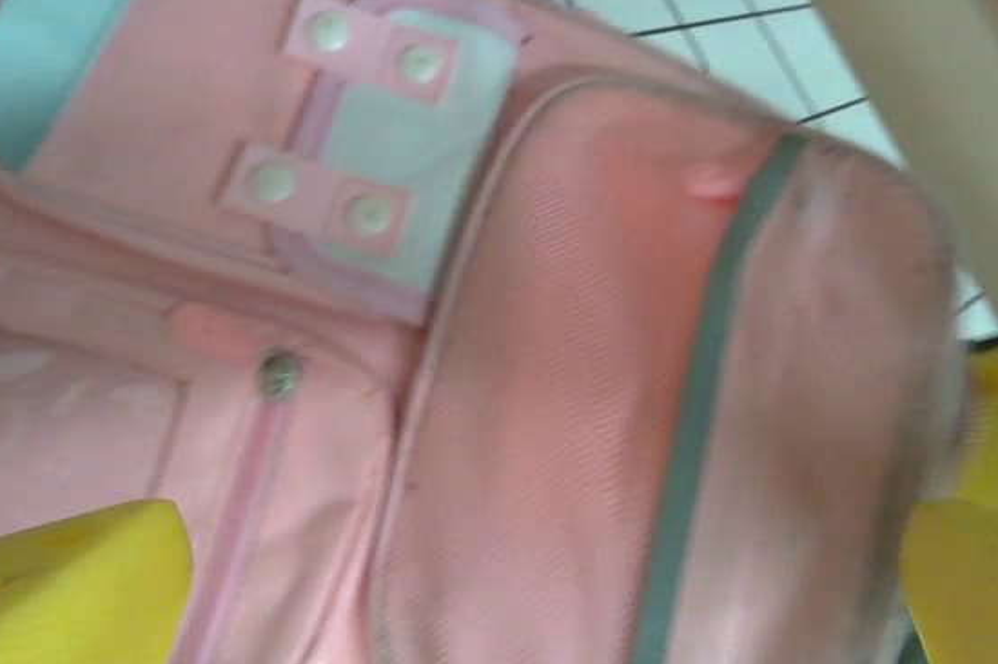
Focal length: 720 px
Horizontal move in the image needed to bring the bag at <532, 371> to the pink buckle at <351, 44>: left.
Toward the pink buckle, the bag at <532, 371> must move in the image in this vertical direction: up.
